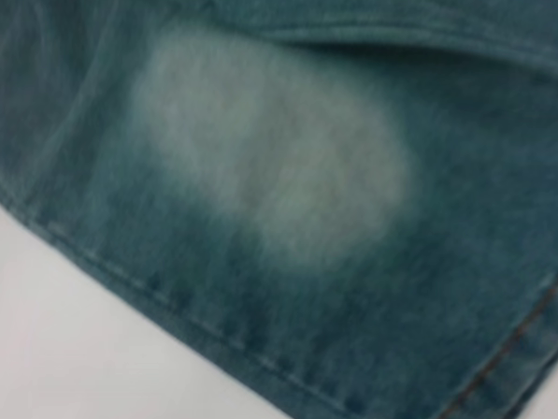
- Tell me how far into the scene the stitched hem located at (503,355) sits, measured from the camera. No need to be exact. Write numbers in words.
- two hundred thirty-five millimetres
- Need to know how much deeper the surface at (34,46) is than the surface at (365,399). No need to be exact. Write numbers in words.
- one hundred forty-five millimetres
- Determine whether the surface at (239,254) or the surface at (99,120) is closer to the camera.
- the surface at (239,254)
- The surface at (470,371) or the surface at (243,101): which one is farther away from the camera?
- the surface at (243,101)
